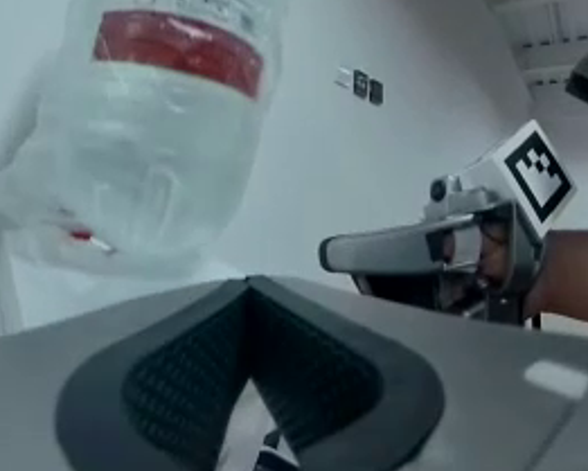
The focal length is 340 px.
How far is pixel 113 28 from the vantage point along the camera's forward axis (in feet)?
0.833

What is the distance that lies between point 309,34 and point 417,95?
2.813ft

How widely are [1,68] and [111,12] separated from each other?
0.371 meters

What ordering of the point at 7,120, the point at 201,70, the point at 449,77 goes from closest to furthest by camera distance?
the point at 201,70 < the point at 7,120 < the point at 449,77

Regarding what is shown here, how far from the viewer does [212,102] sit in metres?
0.313

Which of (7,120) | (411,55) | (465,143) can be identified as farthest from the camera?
(465,143)

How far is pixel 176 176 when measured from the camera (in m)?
0.309

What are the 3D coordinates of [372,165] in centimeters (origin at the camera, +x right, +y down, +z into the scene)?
(31.9, -26.3, 140.3)

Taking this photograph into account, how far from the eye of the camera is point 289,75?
97.0cm

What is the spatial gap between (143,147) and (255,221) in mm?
701

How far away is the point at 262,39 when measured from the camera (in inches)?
13.61

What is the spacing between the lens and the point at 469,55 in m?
2.314

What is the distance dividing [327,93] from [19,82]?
0.953 meters

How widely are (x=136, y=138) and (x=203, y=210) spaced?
0.347ft

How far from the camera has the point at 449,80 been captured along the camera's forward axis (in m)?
1.991

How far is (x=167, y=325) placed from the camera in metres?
0.082

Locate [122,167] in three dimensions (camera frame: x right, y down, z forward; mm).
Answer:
(-151, -55, 276)

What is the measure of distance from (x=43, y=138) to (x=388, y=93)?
1.426m

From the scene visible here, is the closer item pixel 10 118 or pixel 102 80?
pixel 102 80

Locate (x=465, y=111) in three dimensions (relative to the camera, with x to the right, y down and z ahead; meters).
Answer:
(1.192, -0.738, 2.255)

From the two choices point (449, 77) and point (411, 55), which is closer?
point (411, 55)

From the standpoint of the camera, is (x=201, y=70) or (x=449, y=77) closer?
(x=201, y=70)

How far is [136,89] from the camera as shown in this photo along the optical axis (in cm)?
26.6
